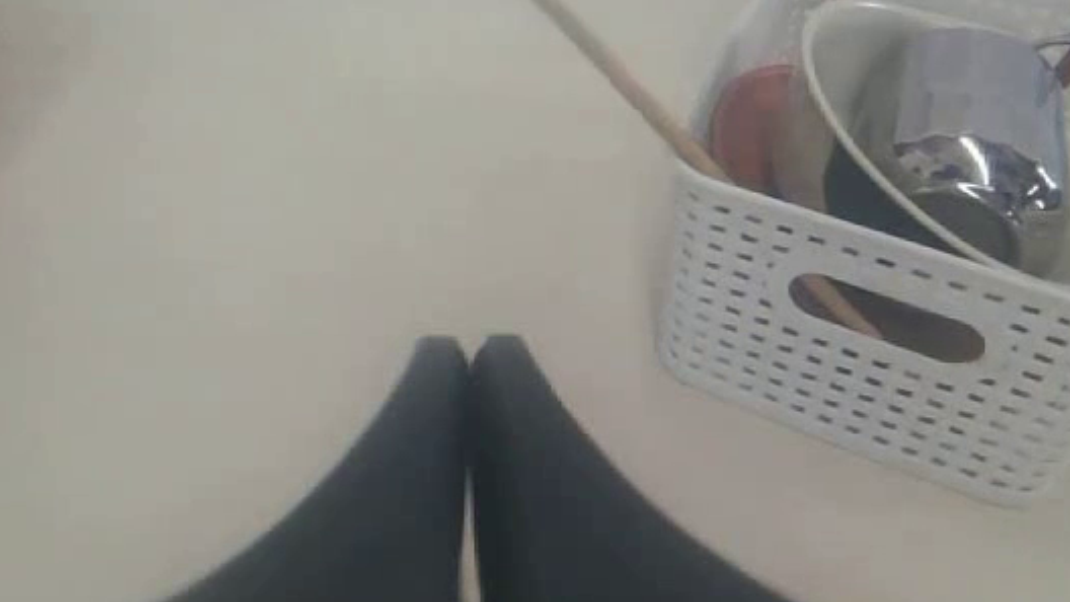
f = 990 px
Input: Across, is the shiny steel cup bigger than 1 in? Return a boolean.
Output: true
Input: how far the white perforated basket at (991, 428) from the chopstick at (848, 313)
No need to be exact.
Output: 2 in
